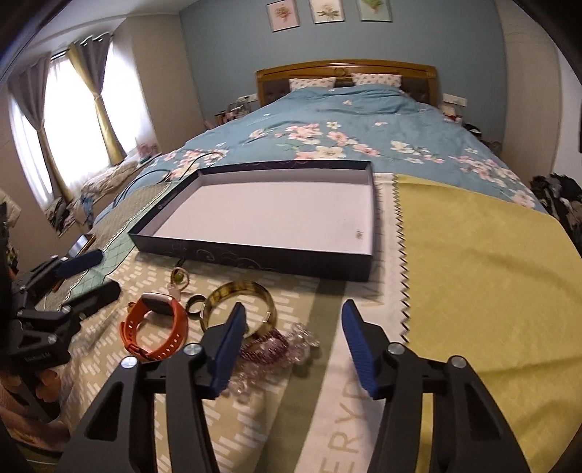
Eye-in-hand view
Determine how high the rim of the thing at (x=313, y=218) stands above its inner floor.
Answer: About 2.9cm
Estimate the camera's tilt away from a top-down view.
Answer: About 51°
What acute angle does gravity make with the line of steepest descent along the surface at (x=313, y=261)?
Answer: About 2°
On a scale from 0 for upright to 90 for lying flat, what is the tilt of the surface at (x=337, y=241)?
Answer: About 89°
